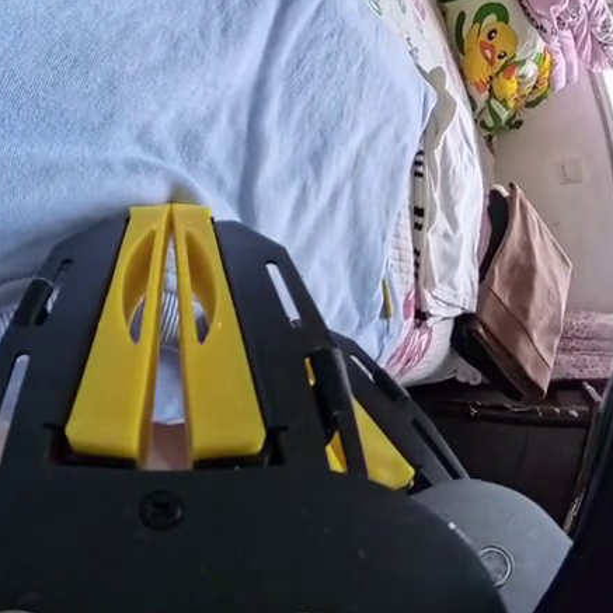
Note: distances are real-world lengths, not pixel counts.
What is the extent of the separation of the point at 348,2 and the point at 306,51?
0.078 meters

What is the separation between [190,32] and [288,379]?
6.91 inches

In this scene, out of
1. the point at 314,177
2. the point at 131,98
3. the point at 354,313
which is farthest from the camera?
the point at 354,313

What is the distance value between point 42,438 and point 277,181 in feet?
0.679

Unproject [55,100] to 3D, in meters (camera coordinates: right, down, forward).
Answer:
(-0.092, -0.075, 0.111)

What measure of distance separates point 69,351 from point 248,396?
1.46 inches

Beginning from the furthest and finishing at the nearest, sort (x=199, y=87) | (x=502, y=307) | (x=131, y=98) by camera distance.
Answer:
1. (x=502, y=307)
2. (x=199, y=87)
3. (x=131, y=98)

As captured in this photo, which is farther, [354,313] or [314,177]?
[354,313]

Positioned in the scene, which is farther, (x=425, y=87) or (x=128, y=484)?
(x=425, y=87)

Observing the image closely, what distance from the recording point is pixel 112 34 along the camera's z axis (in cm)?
12.4

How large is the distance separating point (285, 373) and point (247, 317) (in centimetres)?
1.6

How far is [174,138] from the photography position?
0.167m

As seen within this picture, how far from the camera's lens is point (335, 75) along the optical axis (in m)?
0.264

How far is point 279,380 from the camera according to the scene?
80 mm

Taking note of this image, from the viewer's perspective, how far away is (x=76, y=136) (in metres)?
0.124

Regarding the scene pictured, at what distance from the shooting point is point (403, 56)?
1.148 ft

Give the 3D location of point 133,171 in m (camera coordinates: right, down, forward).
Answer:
(-0.073, -0.057, 0.151)

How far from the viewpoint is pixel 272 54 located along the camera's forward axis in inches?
8.29

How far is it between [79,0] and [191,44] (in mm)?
65

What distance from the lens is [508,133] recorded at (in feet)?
5.178

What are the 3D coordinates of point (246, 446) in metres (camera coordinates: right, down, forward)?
(-0.009, 0.025, 0.070)

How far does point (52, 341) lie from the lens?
0.230 feet

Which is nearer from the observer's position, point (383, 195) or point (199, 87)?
point (199, 87)
